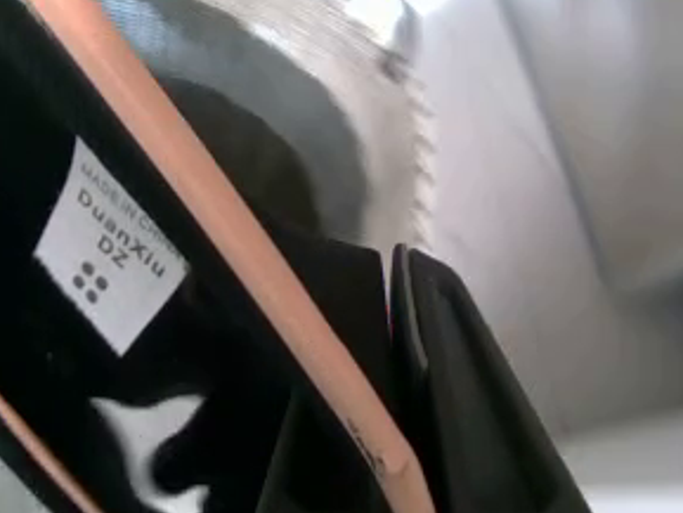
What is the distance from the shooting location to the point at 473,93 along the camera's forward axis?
133.2 centimetres

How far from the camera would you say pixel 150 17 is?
90.5 cm

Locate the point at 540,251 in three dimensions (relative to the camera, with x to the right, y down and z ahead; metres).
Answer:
(0.342, -0.008, 1.337)

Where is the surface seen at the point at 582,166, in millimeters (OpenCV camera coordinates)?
(438, -163, 1414)

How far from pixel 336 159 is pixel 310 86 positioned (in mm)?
93

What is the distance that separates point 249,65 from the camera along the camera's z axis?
94.9cm

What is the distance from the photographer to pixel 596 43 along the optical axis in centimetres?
132.6

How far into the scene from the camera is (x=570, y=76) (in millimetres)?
1392

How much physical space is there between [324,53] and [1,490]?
0.693 meters

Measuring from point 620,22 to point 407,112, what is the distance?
0.630 meters

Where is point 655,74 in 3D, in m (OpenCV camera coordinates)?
(0.499, -0.289, 1.241)

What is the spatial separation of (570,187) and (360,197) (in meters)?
0.619

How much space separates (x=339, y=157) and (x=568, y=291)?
595 millimetres

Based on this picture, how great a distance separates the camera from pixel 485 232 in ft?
4.271

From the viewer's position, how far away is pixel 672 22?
1.199 m

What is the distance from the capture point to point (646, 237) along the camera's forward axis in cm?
132.4

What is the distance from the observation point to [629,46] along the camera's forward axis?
1272mm
